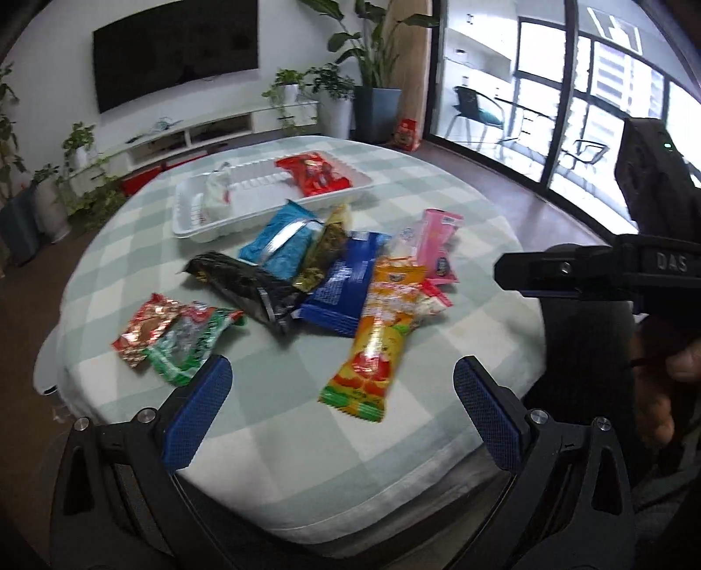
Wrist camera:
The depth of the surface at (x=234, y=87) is 168 cm.
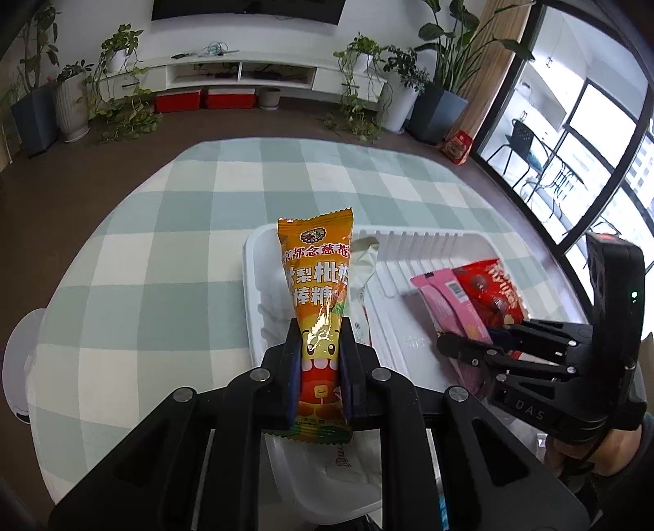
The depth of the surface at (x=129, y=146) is 104 cm.
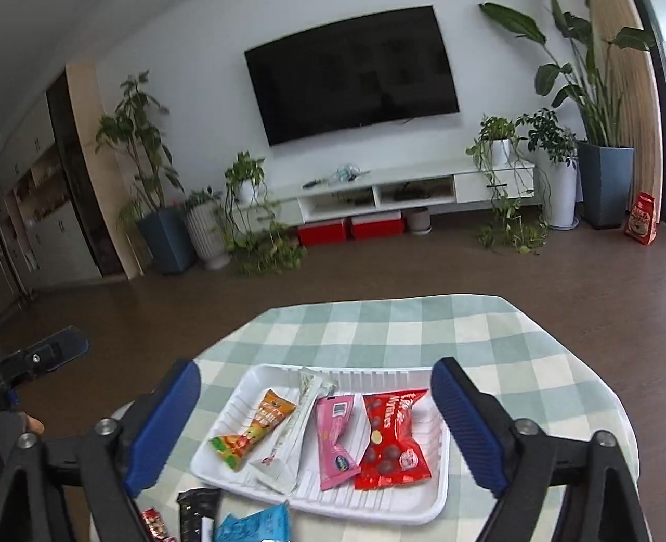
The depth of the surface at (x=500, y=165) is 166 cm.
